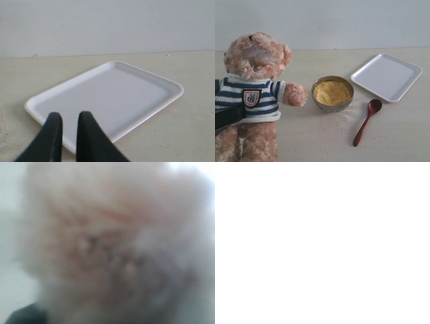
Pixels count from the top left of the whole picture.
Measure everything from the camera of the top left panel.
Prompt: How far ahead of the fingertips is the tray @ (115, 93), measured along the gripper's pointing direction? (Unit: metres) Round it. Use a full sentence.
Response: Along the gripper's pointing direction, the tray @ (115, 93) lies ahead of the fingertips by 0.36 metres.

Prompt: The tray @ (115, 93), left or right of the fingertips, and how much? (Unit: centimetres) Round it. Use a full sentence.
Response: The left-right offset of the tray @ (115, 93) with respect to the end effector is 9 centimetres right.

